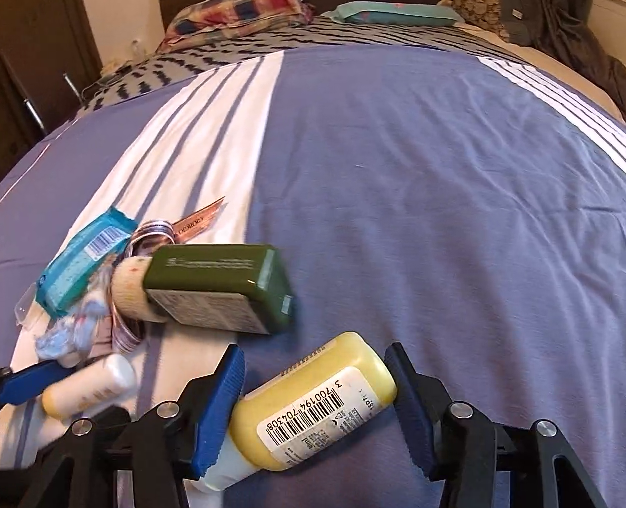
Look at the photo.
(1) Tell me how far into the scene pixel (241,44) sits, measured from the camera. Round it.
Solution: approx. 0.88 m
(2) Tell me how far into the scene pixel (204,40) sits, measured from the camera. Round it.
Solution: approx. 1.01 m
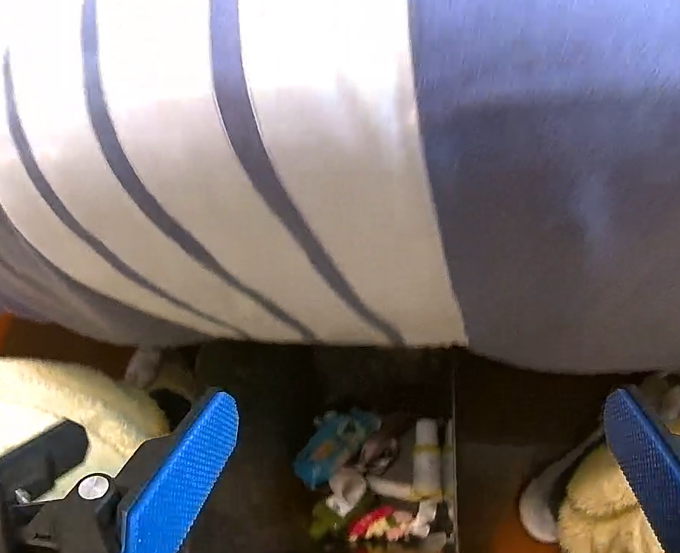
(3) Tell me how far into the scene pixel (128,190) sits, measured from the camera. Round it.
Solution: approx. 0.14 m
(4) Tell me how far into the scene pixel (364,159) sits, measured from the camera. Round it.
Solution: approx. 0.11 m
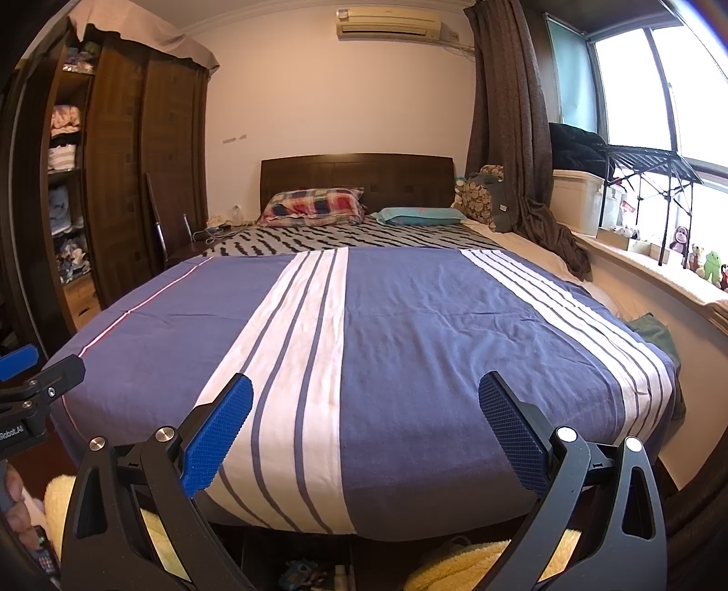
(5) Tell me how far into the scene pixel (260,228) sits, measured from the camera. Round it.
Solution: approx. 1.64 m
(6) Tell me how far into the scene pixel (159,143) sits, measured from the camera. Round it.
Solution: approx. 1.30 m
